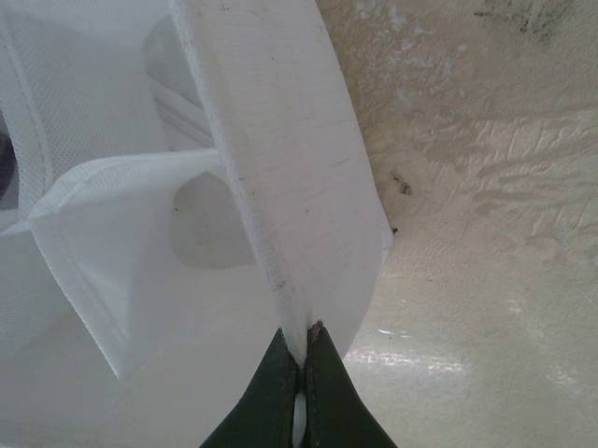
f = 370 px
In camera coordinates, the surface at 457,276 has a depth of 15.9 centimeters.
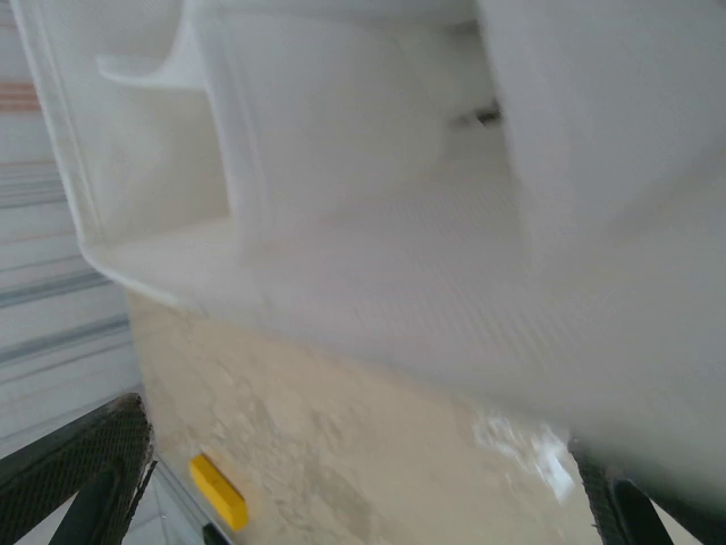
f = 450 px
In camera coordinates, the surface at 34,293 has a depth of 53.8 centimeters.
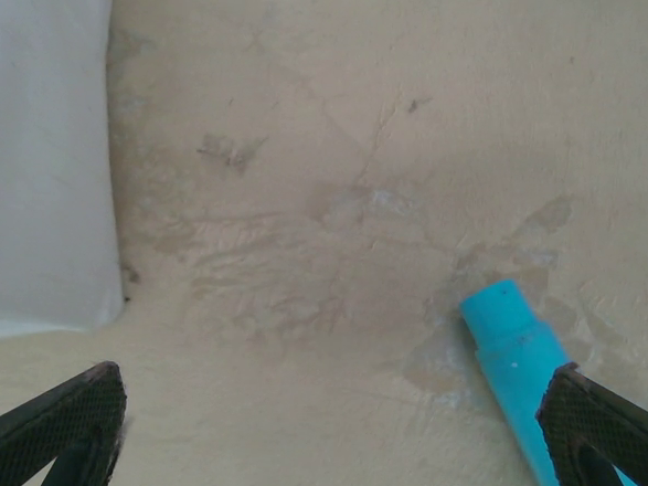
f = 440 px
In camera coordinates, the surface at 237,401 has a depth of 18.6 centimeters.
